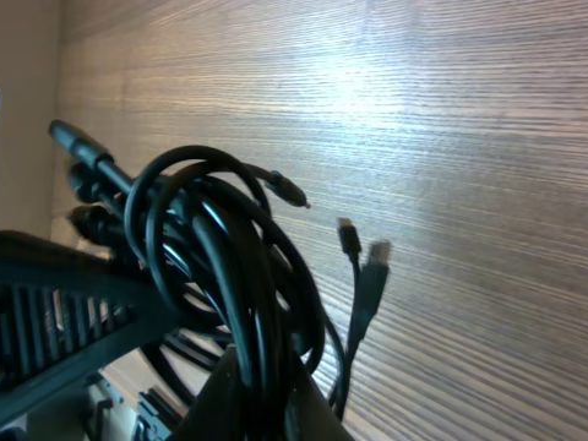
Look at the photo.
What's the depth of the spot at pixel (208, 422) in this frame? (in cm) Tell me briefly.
Close to 5.8 cm.
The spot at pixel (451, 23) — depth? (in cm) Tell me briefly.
Roughly 25.7 cm.
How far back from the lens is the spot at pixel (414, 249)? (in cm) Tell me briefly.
Depth: 27.7 cm.
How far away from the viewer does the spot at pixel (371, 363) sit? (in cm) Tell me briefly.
30.0 cm.
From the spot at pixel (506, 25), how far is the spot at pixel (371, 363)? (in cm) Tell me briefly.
Roughly 23.7 cm.
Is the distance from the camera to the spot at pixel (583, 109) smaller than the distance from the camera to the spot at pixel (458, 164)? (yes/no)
Yes
